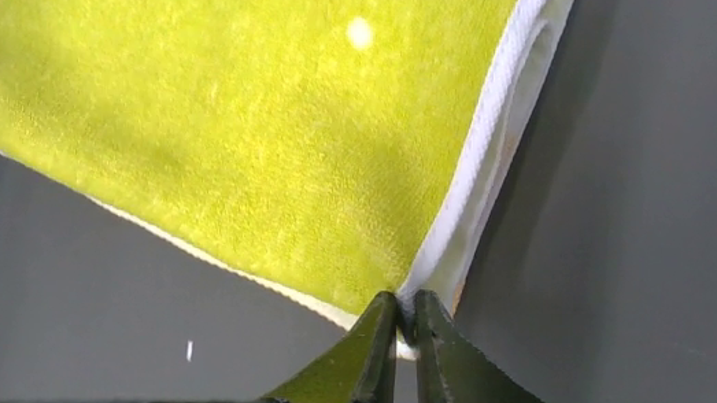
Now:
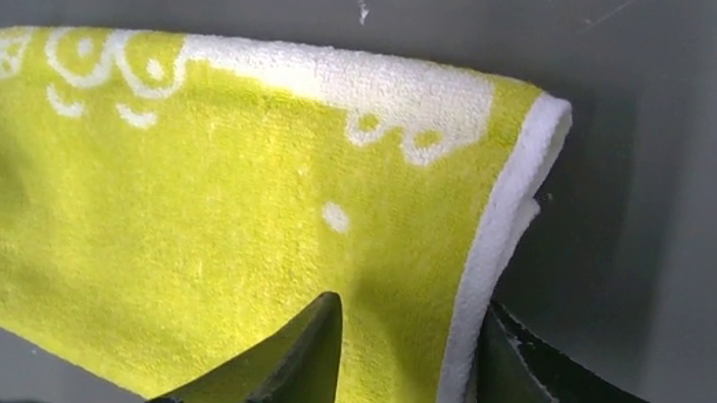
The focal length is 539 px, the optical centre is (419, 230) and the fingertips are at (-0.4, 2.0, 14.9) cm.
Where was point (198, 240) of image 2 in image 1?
[217, 65]
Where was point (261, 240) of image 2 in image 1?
[281, 62]
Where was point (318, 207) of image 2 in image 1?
[344, 25]
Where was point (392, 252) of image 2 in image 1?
[410, 62]
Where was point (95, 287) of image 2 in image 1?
[91, 108]
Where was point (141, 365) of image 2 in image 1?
[127, 172]
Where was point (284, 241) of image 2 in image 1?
[304, 63]
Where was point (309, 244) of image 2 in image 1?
[327, 64]
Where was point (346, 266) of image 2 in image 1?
[358, 81]
